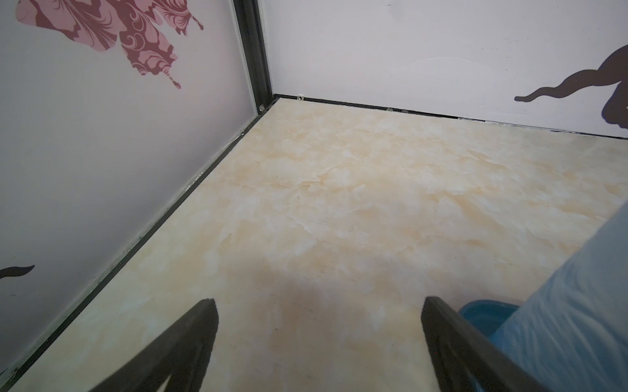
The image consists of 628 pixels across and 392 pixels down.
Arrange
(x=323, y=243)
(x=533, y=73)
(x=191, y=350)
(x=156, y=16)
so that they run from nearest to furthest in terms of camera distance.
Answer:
(x=191, y=350) → (x=323, y=243) → (x=156, y=16) → (x=533, y=73)

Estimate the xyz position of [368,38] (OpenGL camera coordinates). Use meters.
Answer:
(0.086, 0.232, -0.371)

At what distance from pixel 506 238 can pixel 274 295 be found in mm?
227

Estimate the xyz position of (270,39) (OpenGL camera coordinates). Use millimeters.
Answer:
(-89, 261, -417)

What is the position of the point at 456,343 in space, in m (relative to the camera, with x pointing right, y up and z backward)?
(0.046, -0.049, -0.073)

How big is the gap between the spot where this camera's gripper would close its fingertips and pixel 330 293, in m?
0.096

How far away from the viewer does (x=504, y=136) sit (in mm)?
335

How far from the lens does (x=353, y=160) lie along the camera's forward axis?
0.992ft

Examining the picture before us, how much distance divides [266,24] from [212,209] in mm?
342

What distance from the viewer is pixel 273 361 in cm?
15.3

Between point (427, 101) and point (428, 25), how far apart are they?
11.1 cm

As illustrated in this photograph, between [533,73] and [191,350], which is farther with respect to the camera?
[533,73]

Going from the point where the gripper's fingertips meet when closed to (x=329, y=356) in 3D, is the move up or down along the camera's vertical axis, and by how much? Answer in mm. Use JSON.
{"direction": "down", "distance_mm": 62}

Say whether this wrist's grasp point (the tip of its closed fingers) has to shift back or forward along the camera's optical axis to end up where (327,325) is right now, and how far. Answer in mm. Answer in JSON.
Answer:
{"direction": "forward", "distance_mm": 73}

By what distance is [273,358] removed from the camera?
0.154 metres

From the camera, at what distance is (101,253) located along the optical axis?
0.245 meters

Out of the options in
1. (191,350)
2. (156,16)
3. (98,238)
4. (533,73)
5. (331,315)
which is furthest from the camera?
(533,73)

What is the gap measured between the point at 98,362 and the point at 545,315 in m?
0.264

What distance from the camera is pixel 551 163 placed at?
29.1cm

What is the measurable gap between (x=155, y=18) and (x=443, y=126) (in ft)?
1.379

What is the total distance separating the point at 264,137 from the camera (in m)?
0.343

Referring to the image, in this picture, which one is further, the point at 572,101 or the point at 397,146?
the point at 572,101

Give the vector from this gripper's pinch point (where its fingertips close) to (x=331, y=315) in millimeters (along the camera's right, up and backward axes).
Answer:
(12, -44, -78)

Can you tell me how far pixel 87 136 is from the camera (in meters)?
0.220

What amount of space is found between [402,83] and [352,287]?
0.351 m

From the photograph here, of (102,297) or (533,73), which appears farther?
(533,73)

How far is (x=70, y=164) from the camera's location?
21.1cm
